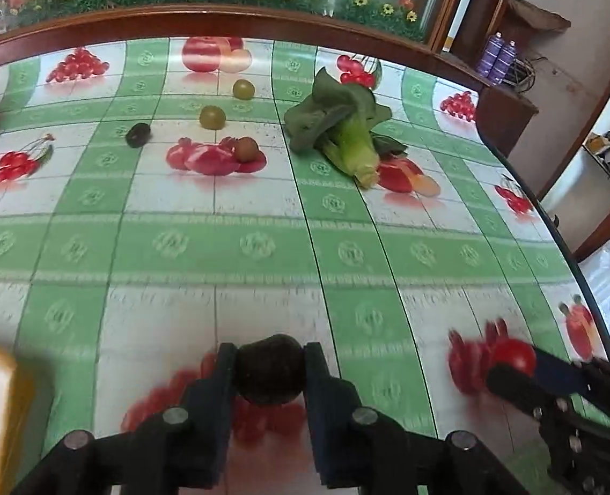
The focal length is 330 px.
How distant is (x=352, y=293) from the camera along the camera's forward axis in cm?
21.6

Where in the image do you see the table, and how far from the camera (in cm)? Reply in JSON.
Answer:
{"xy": [252, 247], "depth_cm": 21.9}

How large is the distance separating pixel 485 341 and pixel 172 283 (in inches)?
8.97

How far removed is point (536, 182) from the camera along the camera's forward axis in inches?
50.42

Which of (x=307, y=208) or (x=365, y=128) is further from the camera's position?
(x=365, y=128)

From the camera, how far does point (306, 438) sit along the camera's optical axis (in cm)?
14.9

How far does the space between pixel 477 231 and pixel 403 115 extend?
216 millimetres

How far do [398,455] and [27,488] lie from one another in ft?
0.271

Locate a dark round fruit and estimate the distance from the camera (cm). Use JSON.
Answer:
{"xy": [271, 377], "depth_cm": 10.4}

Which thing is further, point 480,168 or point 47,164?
point 480,168

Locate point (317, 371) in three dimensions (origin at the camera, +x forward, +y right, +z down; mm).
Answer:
(97, 4, 38)

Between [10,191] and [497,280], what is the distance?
443mm

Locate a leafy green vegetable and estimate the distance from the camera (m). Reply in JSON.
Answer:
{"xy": [343, 126], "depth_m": 0.280}

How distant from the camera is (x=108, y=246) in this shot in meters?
0.190

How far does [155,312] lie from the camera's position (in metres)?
0.172

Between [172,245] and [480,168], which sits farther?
[480,168]

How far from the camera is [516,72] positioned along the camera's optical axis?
108.9 cm

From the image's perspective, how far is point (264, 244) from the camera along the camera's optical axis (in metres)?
0.224

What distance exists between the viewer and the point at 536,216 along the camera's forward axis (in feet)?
1.211

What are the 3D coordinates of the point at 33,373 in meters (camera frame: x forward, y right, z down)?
(0.125, -0.147, 0.068)
